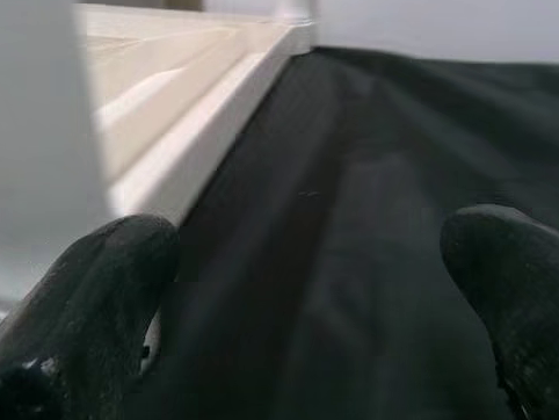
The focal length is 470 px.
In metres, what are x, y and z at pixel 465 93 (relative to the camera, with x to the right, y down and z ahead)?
(0.162, -0.102, 0.408)

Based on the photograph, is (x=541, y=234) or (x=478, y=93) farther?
(x=478, y=93)

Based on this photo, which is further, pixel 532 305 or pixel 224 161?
pixel 224 161

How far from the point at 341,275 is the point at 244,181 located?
4.31 inches

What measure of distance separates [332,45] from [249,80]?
0.752 ft

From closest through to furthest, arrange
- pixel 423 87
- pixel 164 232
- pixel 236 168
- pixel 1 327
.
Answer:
pixel 1 327 < pixel 164 232 < pixel 236 168 < pixel 423 87

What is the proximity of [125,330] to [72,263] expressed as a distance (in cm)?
1.3

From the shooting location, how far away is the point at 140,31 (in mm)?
512

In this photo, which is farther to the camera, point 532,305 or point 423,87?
point 423,87

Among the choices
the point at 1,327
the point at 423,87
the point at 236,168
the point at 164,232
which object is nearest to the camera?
the point at 1,327

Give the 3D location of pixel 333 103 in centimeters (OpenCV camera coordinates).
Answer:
(4.9, -9.7, 42.6)

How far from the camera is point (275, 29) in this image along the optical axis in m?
0.513

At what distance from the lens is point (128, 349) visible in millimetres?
76

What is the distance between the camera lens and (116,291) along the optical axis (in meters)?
0.072

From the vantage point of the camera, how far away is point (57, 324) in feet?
0.199

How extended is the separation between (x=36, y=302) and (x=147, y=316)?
24 mm

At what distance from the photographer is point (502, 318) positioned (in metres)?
0.078

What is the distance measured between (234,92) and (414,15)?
307mm

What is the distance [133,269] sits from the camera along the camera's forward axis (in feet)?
0.259

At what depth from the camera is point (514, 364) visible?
0.076 meters

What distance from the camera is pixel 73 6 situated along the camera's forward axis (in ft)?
0.369

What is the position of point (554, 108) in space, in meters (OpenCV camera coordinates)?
(0.226, -0.084, 0.385)
